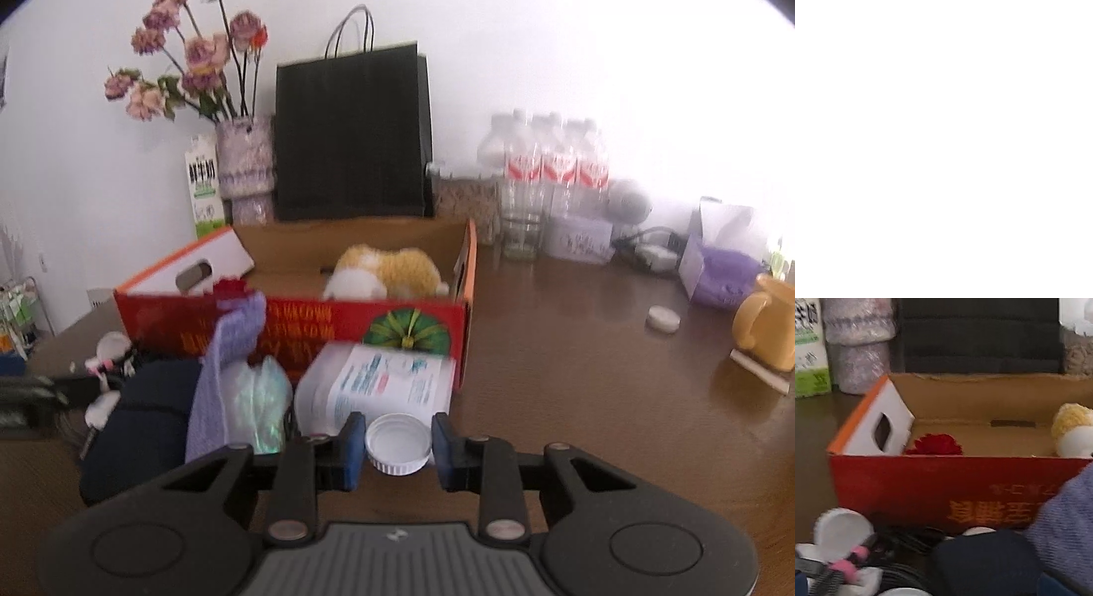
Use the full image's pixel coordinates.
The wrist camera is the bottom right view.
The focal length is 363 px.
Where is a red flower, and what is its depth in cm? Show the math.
Pixel: (933, 445)
Endpoints: (912, 444), (959, 444)
Apparent size = 959 − 912 = 47 px
True size ≈ 4.7 cm
Distance from the camera = focal length × true size / apparent size = 363 × 4.7 / 47 = 36.3 cm
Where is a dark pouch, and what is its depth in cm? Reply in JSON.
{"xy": [989, 585], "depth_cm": 19.3}
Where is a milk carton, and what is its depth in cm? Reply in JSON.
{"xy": [803, 333], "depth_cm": 58.9}
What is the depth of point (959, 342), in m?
0.56
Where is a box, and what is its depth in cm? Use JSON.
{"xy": [1023, 493], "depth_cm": 25.6}
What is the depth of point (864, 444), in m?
0.32
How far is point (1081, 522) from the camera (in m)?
0.21
